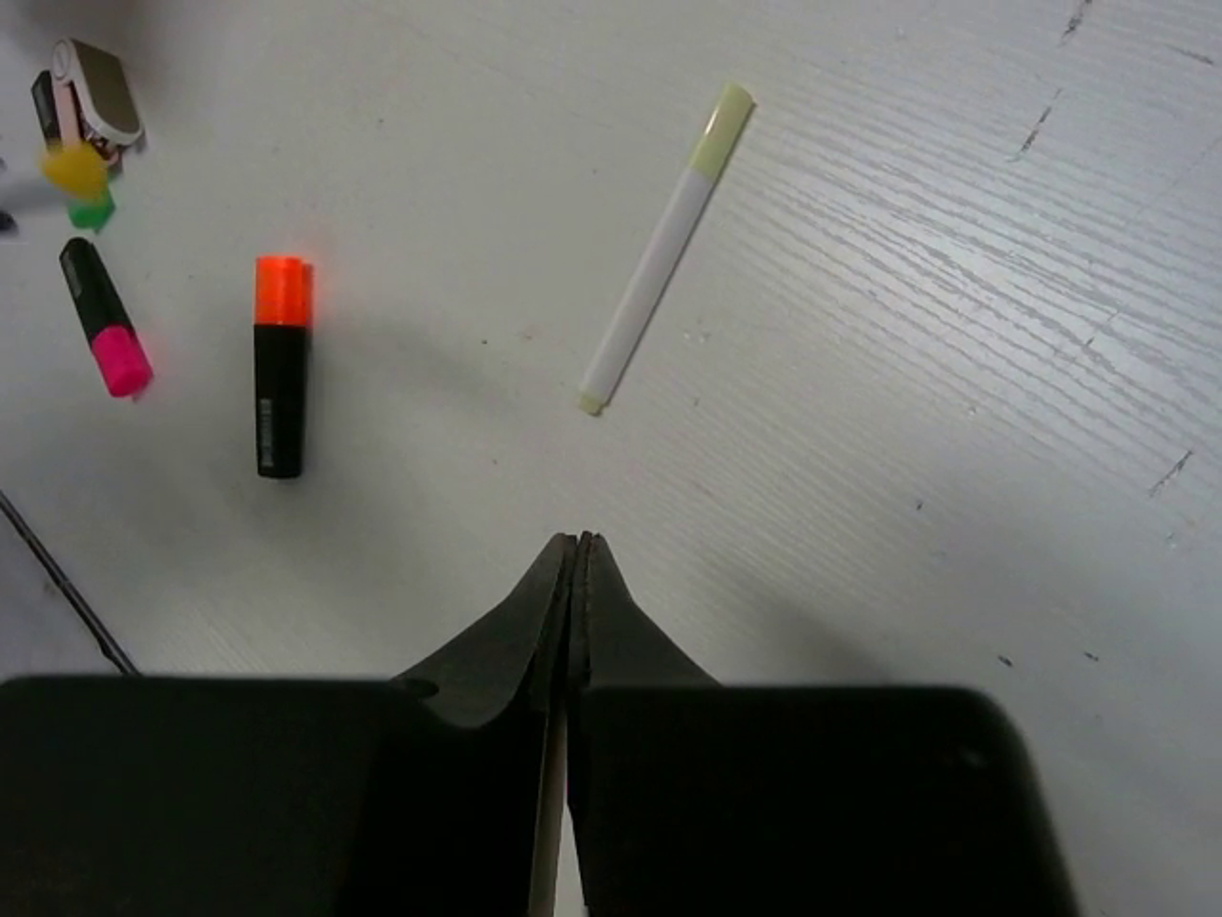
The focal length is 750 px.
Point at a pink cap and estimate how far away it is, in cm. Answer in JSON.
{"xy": [121, 358], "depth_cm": 41.3}
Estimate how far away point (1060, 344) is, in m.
0.213
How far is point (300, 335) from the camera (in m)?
0.354
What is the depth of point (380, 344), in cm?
33.8
